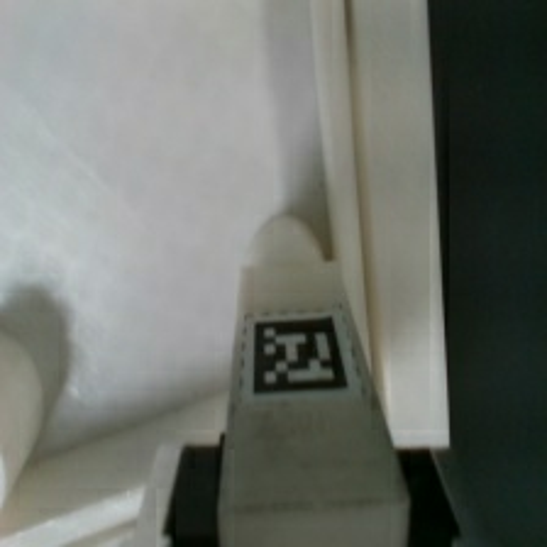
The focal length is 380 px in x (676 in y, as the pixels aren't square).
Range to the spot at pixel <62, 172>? The spot at pixel <62, 172> is at a depth of 137 millimeters.
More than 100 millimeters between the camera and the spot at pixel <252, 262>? Yes.
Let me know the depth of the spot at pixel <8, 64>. The camera sees the spot at pixel <8, 64> at a depth of 129 millimeters.
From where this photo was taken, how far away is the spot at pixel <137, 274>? From the viewpoint of this photo, the spot at pixel <137, 274> is 145 millimeters away.
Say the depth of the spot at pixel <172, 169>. The camera sees the spot at pixel <172, 169> at a depth of 138 millimeters.
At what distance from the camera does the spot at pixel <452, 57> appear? The spot at pixel <452, 57> appears at a camera distance of 137 millimeters.
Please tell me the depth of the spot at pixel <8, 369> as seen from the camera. The spot at pixel <8, 369> has a depth from the camera of 143 millimeters.
